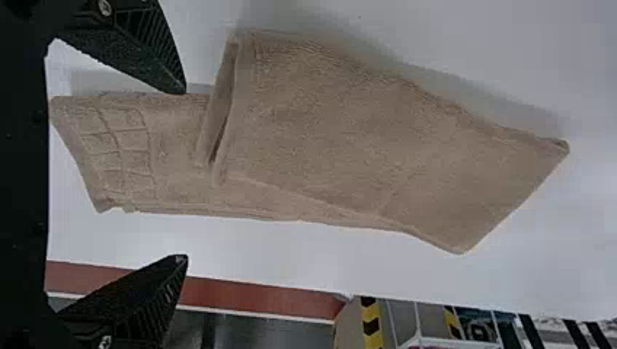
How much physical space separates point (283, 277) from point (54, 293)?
3136 millimetres

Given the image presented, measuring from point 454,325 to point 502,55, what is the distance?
252.5cm

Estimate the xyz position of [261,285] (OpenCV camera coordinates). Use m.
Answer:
(-0.413, 0.894, 2.503)

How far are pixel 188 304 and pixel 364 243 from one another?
2.841 metres

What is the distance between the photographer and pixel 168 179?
0.337m

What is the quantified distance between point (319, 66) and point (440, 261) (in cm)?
38.7

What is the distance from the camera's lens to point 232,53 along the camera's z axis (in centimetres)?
24.4

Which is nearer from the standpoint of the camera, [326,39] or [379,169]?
[326,39]

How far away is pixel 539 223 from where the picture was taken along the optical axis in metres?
0.417

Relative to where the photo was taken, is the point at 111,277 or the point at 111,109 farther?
the point at 111,277

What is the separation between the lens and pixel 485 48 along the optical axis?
0.826 feet

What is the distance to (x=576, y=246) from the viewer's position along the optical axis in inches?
17.85

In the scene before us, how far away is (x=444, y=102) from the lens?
279mm

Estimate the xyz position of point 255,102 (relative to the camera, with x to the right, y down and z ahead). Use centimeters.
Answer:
(-4.7, -5.7, 25.6)

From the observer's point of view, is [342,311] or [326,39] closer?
[326,39]

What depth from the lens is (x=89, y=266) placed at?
7.605 ft

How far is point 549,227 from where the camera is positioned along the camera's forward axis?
423 mm

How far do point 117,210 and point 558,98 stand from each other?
1.668 feet

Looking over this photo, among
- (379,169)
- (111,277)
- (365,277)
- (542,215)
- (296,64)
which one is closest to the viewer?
(296,64)

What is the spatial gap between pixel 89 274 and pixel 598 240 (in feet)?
9.683

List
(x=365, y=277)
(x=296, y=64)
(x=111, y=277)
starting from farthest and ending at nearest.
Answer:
(x=111, y=277) > (x=365, y=277) > (x=296, y=64)

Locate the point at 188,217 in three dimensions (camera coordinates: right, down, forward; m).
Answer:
(-0.166, 0.059, 0.420)

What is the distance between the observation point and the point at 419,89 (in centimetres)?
27.3
